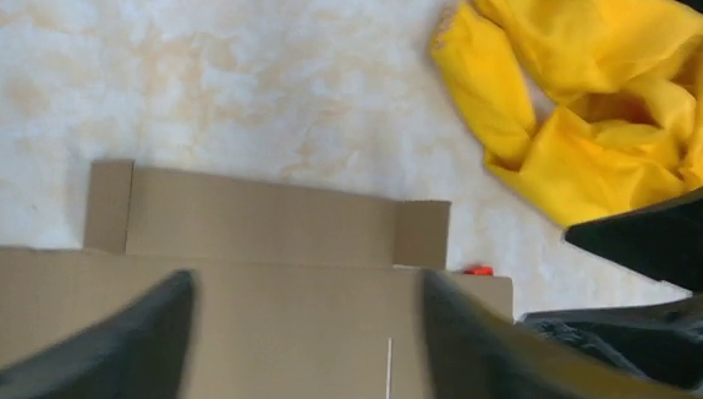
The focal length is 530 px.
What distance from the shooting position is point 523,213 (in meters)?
0.562

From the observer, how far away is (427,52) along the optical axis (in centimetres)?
50.4

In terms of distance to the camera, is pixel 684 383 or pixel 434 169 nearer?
pixel 684 383

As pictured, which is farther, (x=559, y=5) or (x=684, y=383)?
(x=559, y=5)

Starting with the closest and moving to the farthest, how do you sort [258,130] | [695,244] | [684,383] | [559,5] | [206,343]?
[684,383] → [695,244] → [206,343] → [258,130] → [559,5]

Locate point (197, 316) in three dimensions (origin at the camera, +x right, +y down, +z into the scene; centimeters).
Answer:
(-11.1, 8.4, 36.8)

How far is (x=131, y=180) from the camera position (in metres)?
0.343

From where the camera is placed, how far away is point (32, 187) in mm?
316

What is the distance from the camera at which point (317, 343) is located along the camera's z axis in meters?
0.419

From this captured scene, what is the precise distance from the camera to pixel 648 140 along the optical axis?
56.7 centimetres

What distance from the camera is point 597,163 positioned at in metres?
0.612

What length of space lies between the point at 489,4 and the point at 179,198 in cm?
35.0

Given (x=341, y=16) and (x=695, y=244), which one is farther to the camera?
(x=341, y=16)

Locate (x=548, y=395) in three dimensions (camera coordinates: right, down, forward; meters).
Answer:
(0.025, 0.026, 0.070)

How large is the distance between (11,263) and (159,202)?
3.91 inches

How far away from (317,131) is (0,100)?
0.741ft

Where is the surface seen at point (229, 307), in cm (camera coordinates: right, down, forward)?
(-9.1, 8.0, 38.0)

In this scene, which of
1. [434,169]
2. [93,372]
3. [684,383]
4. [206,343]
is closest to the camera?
[93,372]

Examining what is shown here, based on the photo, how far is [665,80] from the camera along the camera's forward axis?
1.865 ft

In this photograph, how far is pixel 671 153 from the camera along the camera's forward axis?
627 millimetres

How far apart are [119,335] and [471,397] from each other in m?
0.066

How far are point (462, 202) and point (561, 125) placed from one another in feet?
0.492

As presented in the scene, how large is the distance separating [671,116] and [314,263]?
384 mm
